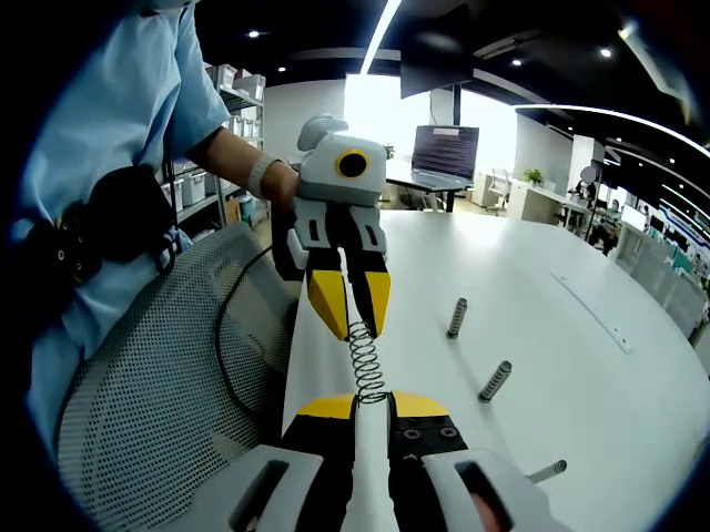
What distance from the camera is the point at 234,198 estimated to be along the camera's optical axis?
2313mm

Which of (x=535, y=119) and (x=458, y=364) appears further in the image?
(x=535, y=119)

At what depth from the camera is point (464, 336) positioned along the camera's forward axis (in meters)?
0.296

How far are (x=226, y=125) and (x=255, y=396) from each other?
2784 millimetres

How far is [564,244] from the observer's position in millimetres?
659

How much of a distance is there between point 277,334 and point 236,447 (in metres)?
0.174

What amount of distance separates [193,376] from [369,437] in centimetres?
17.3

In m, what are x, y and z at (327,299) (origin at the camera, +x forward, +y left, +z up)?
(0.150, 0.024, -0.011)

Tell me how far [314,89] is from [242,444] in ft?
16.584

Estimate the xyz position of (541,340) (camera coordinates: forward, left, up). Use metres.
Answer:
(0.279, -0.270, -0.089)

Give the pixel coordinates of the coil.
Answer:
[366, 359]

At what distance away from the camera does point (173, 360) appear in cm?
14.8

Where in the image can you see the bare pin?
(546, 471)

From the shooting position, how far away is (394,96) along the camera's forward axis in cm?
342.1

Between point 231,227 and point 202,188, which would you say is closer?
point 231,227

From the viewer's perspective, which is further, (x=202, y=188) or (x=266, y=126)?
(x=266, y=126)

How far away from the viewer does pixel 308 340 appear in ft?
0.941

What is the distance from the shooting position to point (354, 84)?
3.296 meters

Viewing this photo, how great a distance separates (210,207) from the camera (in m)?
2.023
